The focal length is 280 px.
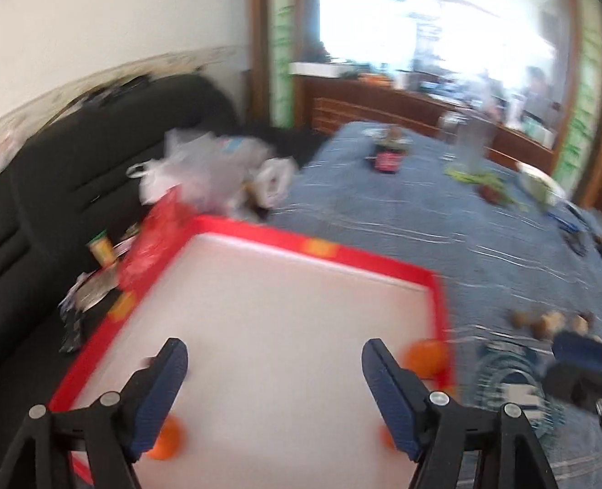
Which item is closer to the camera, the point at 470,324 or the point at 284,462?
the point at 284,462

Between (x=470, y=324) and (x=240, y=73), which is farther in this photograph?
(x=240, y=73)

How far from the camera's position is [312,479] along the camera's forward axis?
0.13 metres

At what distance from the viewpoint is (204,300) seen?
9.02 inches

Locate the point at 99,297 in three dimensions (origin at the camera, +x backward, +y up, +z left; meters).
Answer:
(-0.601, -0.132, 0.535)

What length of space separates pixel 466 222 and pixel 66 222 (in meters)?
0.98

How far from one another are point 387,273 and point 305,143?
101.0 centimetres

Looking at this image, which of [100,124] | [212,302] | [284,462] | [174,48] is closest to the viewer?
[284,462]

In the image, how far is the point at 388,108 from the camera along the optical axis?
1.02 m

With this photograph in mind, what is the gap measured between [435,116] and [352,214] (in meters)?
0.86

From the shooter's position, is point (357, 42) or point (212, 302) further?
point (357, 42)

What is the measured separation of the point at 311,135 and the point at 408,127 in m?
0.45

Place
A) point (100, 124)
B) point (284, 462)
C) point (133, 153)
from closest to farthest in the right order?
1. point (284, 462)
2. point (100, 124)
3. point (133, 153)

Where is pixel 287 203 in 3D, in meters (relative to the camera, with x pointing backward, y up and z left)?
(-0.380, 0.056, 0.018)

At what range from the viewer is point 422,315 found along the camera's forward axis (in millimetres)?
248

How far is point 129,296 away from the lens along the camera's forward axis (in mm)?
192

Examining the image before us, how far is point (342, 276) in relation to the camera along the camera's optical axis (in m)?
0.28

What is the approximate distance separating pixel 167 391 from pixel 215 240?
0.22m

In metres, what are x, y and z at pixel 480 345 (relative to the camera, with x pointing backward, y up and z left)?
(-0.225, -0.094, -0.182)

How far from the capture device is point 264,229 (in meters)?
0.28

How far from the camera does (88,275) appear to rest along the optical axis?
653mm

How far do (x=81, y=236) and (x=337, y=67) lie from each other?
1139mm

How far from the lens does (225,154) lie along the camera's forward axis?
2.503 ft
